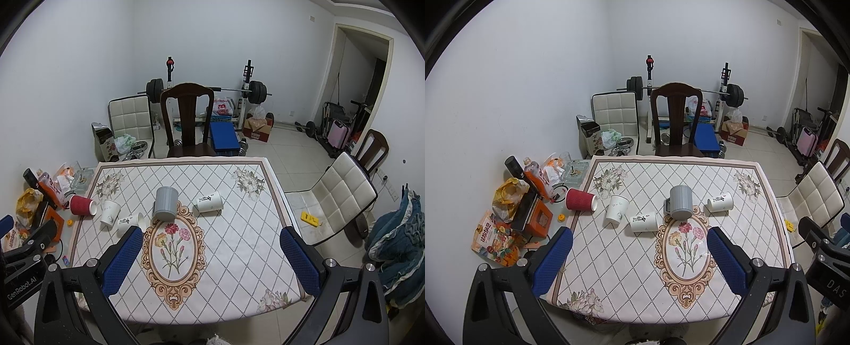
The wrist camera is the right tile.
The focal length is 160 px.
When you look at this photo, can you tell me which of the two, the dark wooden chair at x=676, y=124 or the table at x=611, y=265, is positioned farther away from the camera that took it? It's the dark wooden chair.
How long is the white paper cup at x=617, y=211 please? About 9.9 cm, I think.
Find the true width of the white paper cup at x=617, y=211. I'd put it at 6.4 cm.
What's the distance from my viewpoint to the grey mug at x=680, y=202? Roughly 53.3 cm.
